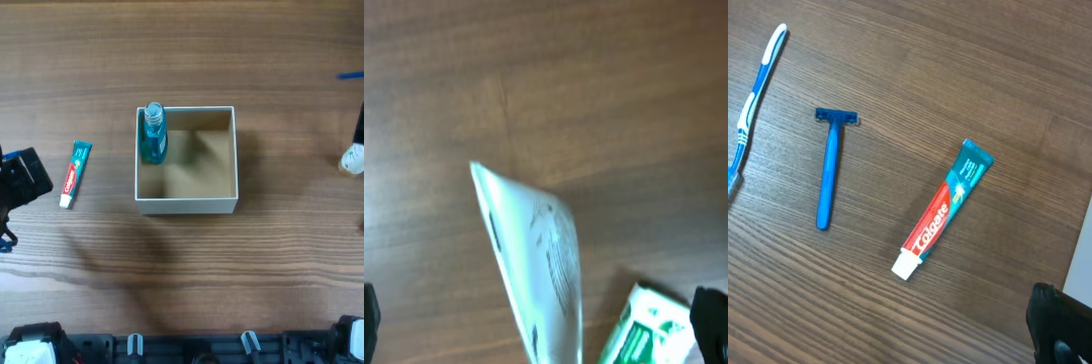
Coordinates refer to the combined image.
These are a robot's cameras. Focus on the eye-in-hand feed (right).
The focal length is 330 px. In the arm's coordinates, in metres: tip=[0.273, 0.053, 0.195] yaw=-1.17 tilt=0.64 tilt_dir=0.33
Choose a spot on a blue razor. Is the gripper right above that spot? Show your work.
Blue razor: pixel (828, 166)
Spot straight below the gripper: (857, 261)
Gap right in the picture ≈ -0.028 m
Gap up in the picture ≈ 0.085 m
Picture right, in the arm's axes = (cos(yaw), sin(yaw)) = (cos(-1.17), sin(-1.17)) = (0.390, -0.921)
Picture up, in the arm's axes = (-sin(yaw), cos(yaw)) = (0.921, 0.390)
Move = gap right × picture right + gap up × picture up = -0.028 × (0.390, -0.921) + 0.085 × (0.921, 0.390) = (0.067, 0.059) m
Goal = tip + move = (0.273, 0.053) + (0.067, 0.059) = (0.340, 0.112) m
Distance to move = √(0.067² + 0.059²) = 0.089 m
Lined up (within 0.02 m)? 0.089 ≥ 0.02, so no
